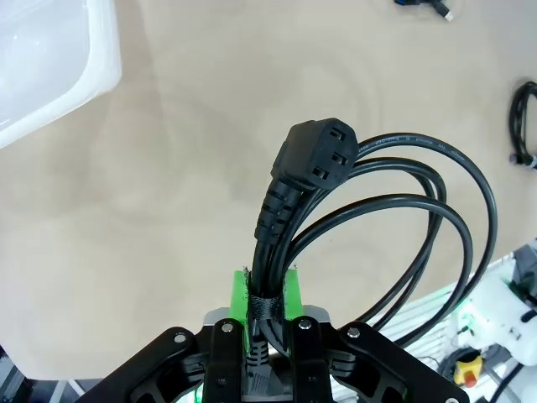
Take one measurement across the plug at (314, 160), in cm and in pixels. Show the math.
True span ~ 3.2 cm
Endpoints: (302, 191), (332, 119)
Apparent span = sqrt((332 - 302)**2 + (191 - 119)**2) = 78 px
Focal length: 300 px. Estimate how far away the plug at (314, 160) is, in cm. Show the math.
Distance = focal length * true span / apparent span = 300 * 3.2 / 78 = 12.3 cm
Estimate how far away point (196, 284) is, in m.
0.346
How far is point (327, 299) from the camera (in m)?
0.382
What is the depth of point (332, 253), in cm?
36.2
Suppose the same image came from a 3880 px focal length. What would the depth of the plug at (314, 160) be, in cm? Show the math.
Distance = focal length * true span / apparent span = 3880 * 3.2 / 78 = 159.2 cm
